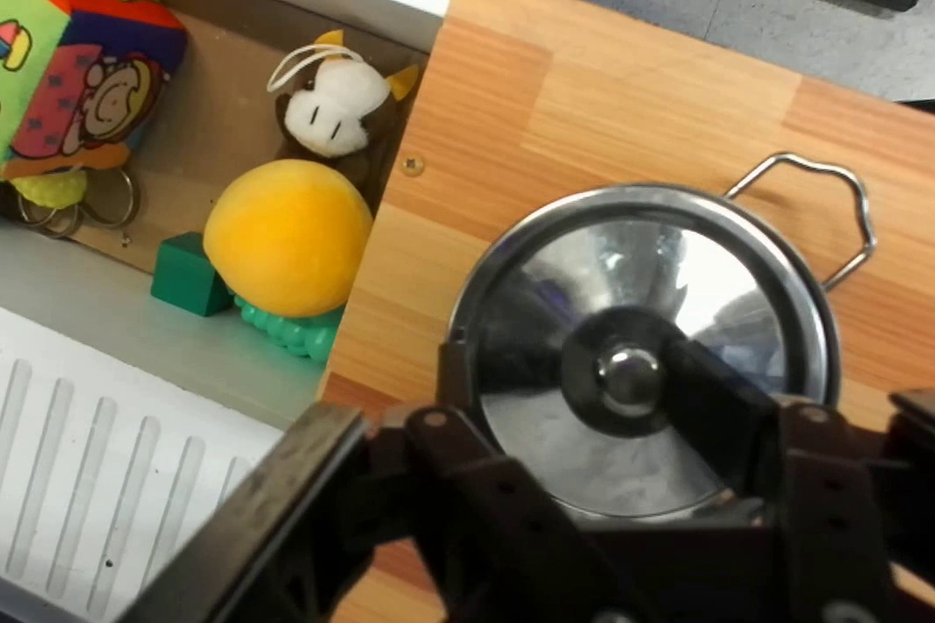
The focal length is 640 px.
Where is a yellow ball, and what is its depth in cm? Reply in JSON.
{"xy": [288, 226], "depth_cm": 24.6}
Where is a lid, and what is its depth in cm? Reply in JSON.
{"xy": [636, 255], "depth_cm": 16.6}
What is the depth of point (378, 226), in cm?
21.7
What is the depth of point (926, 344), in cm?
19.2
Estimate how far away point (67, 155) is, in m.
0.285
